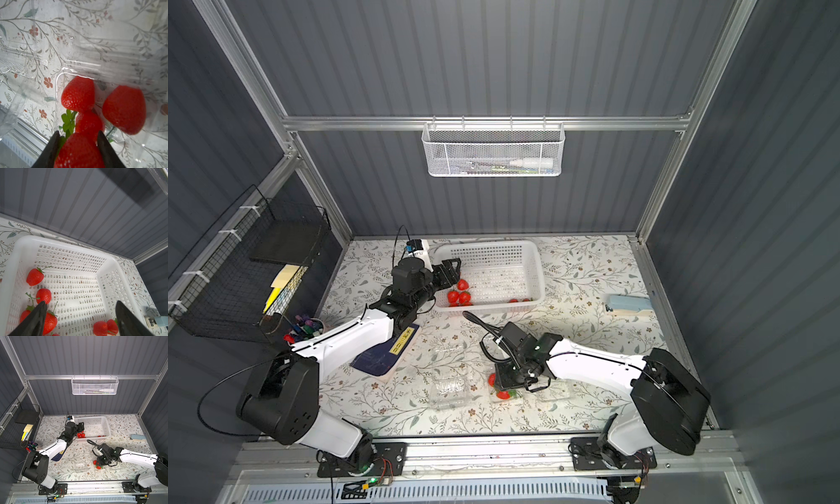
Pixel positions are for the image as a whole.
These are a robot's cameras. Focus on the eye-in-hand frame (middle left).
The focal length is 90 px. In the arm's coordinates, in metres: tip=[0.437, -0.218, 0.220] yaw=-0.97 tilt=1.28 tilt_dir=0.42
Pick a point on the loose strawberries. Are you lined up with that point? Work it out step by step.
Loose strawberries: at (44, 296)
Where the gripper would land if lowered straight down: (35, 329)
Gap right in the image: about -0.007 m (measured in the arm's xy plane; from this camera angle, the point appears right of the landing spot)
Gap up in the image: about 0.058 m
Image right, in the arm's axes = (cos(yaw), sin(yaw)) = (cos(-0.97), sin(-0.97)) = (0.565, -0.825)
Image up, in the arm's axes = (-sin(yaw), cos(yaw)) = (0.825, 0.565)
Move = gap right * image right + gap up * image up = -0.007 * (0.565, -0.825) + 0.058 * (0.825, 0.565) = (0.044, 0.039) m
New position = tip + move = (0.437, -0.218) + (0.044, 0.039) = (0.481, -0.179) m
Length of the move = sqrt(0.044^2 + 0.039^2) = 0.059 m
Lined up (within 0.02 m)? 0.059 >= 0.02, so no
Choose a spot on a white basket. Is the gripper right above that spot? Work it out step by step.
White basket: at (27, 240)
Where the gripper would land if lowered straight down: (35, 329)
Gap right in the image: about -0.085 m
Gap up in the image: about 0.138 m
Image right, in the arm's axes = (cos(yaw), sin(yaw)) = (cos(-0.97), sin(-0.97)) = (0.565, -0.825)
Image up, in the arm's axes = (-sin(yaw), cos(yaw)) = (0.825, 0.565)
Move = gap right * image right + gap up * image up = -0.085 * (0.565, -0.825) + 0.138 * (0.825, 0.565) = (0.066, 0.148) m
New position = tip + move = (0.437, -0.218) + (0.066, 0.148) = (0.503, -0.070) m
Length of the move = sqrt(0.066^2 + 0.148^2) = 0.162 m
Lined up (within 0.02 m)? 0.162 >= 0.02, so no
